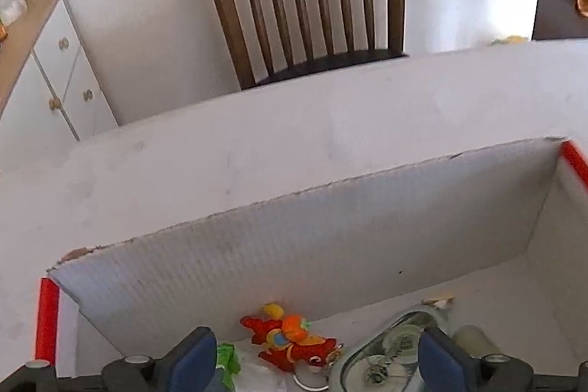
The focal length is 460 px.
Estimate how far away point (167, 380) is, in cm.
9.9
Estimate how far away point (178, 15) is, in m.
0.958
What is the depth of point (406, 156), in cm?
37.0
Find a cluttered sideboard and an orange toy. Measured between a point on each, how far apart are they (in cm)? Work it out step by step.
Cluttered sideboard: pixel (33, 99), depth ≈ 60.0 cm
Orange toy: pixel (287, 338), depth ≈ 24.9 cm
Offset in the image plane ≈ 50.5 cm
Depth offset = 60.0 - 24.9 = 35.1 cm
Total distance = √(offset in the image plane² + depth offset²) = √(50.5² + 35.1²) = 61.5 cm
